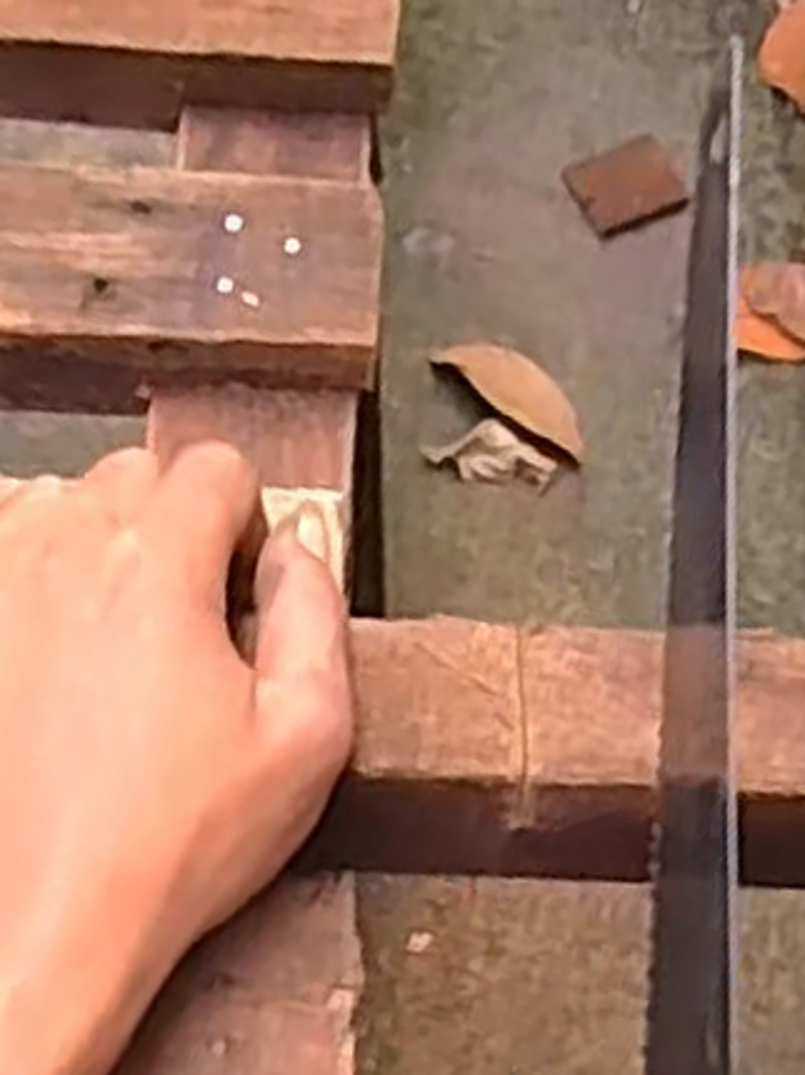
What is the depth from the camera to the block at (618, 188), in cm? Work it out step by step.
Edges: (575, 209), (683, 163)
True size parallel to the image plane ≈ 7.3 cm
Apparent size = sqrt((683 - 575)^2 + (209 - 163)^2) = 117 px
Focal length ≈ 1650 px
Distance = focal length * true size / apparent size = 1650 * 7.3 / 117 = 102.9 cm
